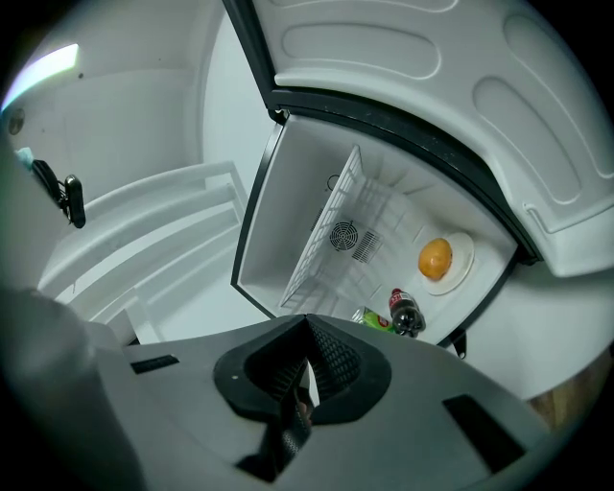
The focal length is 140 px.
> Which is at a greater distance from the camera, the point at (225, 128) or the point at (417, 279)?
point at (225, 128)
> which of the point at (382, 147) and the point at (203, 218) does the camera see from farther away
point at (203, 218)
> Estimate the distance from the camera to the point at (186, 149). Use centimeters. Digits only.
106.9
> If I'm looking through this camera, how far away is the point at (206, 248), in centimeters? Digits only.
98.1
> Taking depth into account, what's the distance between the point at (225, 128) and the point at (186, 149), in centimeters? Digits only.
71.7
> How far apart, point to point, are the point at (382, 147) and the point at (203, 218), in centimeters? Digits only.
123.4
